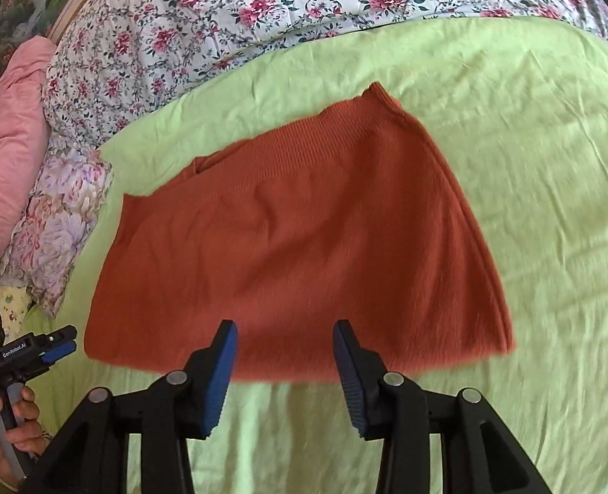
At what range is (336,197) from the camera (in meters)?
0.24

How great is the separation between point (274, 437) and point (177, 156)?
0.43m

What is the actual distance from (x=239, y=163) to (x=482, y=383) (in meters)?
0.31

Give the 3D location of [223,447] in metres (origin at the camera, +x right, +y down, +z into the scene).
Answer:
(-0.062, 0.162, 0.172)

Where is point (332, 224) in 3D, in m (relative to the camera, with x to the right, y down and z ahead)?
(0.025, -0.019, 0.233)

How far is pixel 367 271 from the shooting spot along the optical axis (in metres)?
0.20

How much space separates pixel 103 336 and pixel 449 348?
34.0 centimetres

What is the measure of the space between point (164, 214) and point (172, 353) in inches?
6.94

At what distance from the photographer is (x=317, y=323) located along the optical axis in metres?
0.20

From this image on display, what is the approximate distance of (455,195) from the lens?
0.561 feet

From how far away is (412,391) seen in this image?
2.68 inches

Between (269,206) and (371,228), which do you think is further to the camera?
(269,206)

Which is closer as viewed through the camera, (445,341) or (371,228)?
(445,341)

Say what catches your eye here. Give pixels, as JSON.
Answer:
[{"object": "ribbed band", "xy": [331, 138]}, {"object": "flowery quilt", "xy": [242, 22]}]

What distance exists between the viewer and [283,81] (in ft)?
1.10

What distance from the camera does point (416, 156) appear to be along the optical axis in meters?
0.20

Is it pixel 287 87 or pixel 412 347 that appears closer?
pixel 412 347

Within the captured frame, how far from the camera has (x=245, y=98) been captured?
0.36 m
